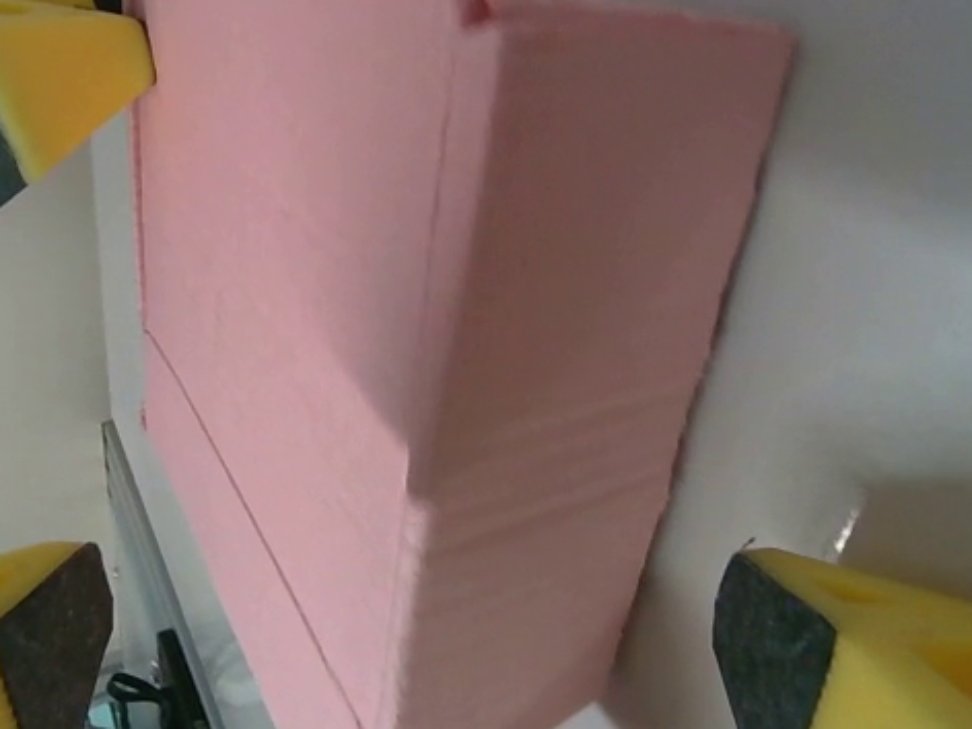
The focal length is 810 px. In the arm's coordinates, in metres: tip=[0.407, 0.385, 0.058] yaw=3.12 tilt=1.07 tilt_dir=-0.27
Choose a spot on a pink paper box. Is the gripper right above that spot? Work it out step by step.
Pink paper box: pixel (449, 198)
Where the gripper would land: (457, 567)
Error right in the image: about 0.005 m
Error up in the image: about 0.045 m
Image right, in the arm's axes = (cos(yaw), sin(yaw)) = (cos(3.12), sin(3.12)) = (-1.000, 0.022)
Image up, in the arm's axes = (-sin(yaw), cos(yaw)) = (-0.022, -1.000)
Move = error right * image right + error up * image up = 0.005 * (-1.000, 0.022) + 0.045 * (-0.022, -1.000) = (-0.006, -0.045) m
Goal = tip + move = (0.407, 0.385) + (-0.006, -0.045) = (0.401, 0.340) m
Length of the move = sqrt((-0.006)^2 + (-0.045)^2) = 0.045 m
Lined up (within 0.02 m)? 0.045 >= 0.02, so no
